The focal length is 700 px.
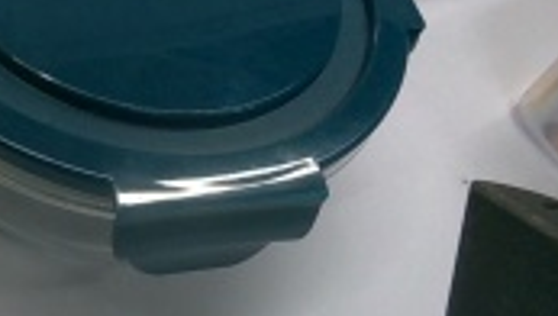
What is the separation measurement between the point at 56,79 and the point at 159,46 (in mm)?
28

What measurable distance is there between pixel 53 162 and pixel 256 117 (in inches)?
2.02

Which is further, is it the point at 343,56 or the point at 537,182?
the point at 537,182

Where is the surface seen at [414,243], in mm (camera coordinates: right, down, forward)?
(46, 30, 254)

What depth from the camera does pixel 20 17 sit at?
0.524 ft

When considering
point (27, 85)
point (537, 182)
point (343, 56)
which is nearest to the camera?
point (27, 85)

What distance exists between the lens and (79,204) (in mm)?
147

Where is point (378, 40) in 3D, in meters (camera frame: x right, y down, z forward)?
(0.026, -0.031, 0.201)

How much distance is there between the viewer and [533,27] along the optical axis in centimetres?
35.6

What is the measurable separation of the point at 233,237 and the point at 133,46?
5.1 centimetres

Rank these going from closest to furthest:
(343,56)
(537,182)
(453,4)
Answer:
(343,56)
(537,182)
(453,4)

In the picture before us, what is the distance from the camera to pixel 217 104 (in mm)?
166

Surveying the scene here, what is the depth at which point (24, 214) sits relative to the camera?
17.2 centimetres

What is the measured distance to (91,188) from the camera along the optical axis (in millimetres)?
144

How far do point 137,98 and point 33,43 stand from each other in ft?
0.088

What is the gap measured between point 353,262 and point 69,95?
0.121m

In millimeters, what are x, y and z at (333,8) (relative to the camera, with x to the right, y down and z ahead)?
(14, -40, 201)

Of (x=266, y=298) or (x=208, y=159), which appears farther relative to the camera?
(x=266, y=298)

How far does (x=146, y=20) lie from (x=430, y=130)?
0.492ft

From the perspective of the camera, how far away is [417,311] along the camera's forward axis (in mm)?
237

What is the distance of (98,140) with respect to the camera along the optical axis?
15.0cm

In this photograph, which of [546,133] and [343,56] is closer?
[343,56]

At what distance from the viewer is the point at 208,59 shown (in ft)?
0.567
